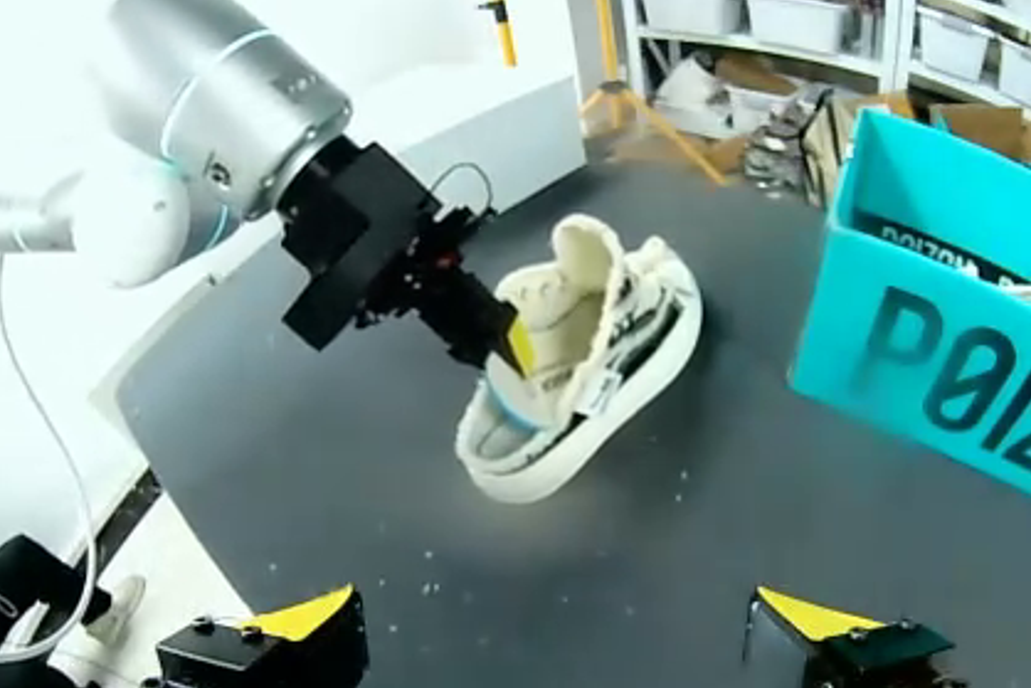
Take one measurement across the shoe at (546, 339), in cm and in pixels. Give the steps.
True size ≈ 13.4 cm
Opposite edges: (495, 288), (628, 421)
Size in the image = √((628 − 495)² + (421 − 288)²) = 188 px
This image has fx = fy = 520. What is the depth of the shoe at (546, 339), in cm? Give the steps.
Distance from the camera = focal length × true size ÷ size in the image = 520 × 13.4 ÷ 188 = 37.1 cm
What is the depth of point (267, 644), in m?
0.072
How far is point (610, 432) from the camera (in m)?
0.370
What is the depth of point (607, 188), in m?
0.628
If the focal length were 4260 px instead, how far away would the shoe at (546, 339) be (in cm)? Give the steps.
Distance from the camera = focal length × true size ÷ size in the image = 4260 × 13.4 ÷ 188 = 303.6 cm
